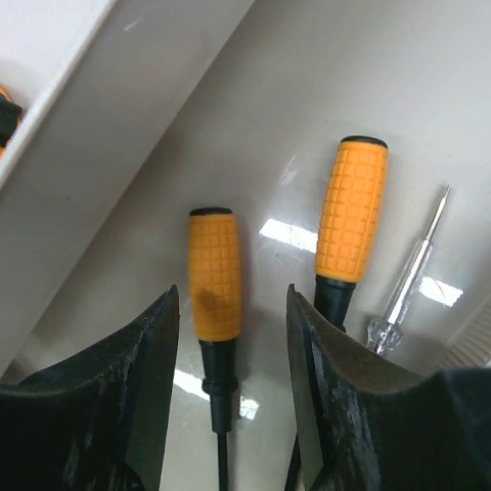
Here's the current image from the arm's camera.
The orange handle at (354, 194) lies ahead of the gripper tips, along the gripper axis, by 0.029 meters.
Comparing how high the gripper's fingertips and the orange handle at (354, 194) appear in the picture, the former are lower.
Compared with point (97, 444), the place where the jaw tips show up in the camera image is higher.
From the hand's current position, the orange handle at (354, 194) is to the right.
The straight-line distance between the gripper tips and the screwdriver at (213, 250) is 0.024 meters.
